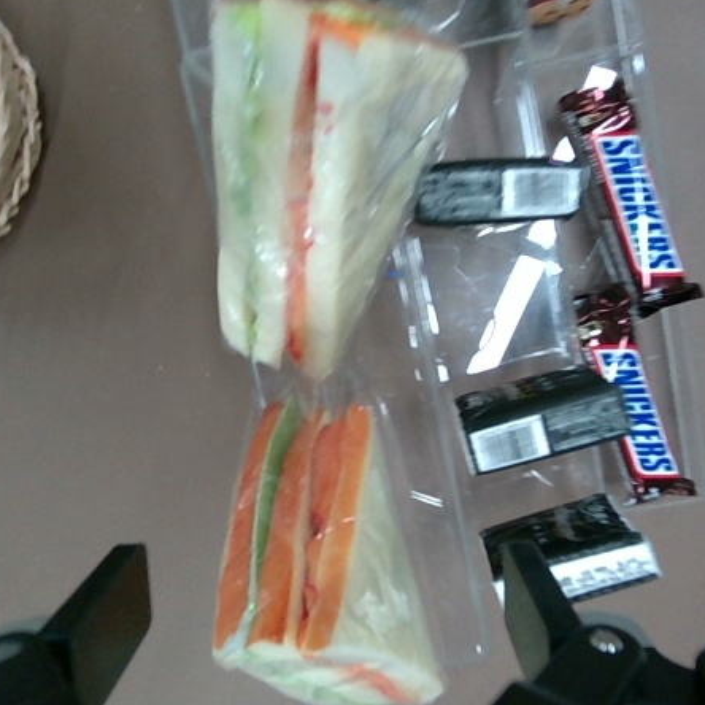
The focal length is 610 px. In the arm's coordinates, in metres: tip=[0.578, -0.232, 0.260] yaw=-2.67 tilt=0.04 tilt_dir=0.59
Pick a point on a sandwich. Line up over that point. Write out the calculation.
Sandwich: at (310, 567)
Where the gripper would land: (353, 459)
Offset right in the picture ~ -0.011 m
Offset up in the picture ~ -0.022 m
Picture right, in the arm's axes = (cos(yaw), sin(yaw)) = (cos(-2.67), sin(-2.67)) = (-0.891, -0.454)
Picture up, in the arm's axes = (-sin(yaw), cos(yaw)) = (0.454, -0.891)
Move = offset right * picture right + offset up * picture up = -0.011 * (-0.891, -0.454) + (-0.022) * (0.454, -0.891) = (0.000, 0.025) m
New position = tip + move = (0.578, -0.232) + (0.000, 0.025) = (0.578, -0.207) m
Length of the move = sqrt(0.000**2 + 0.025**2) = 0.025 m
Already lined up (within 0.02 m)? 0.025 >= 0.02, so no
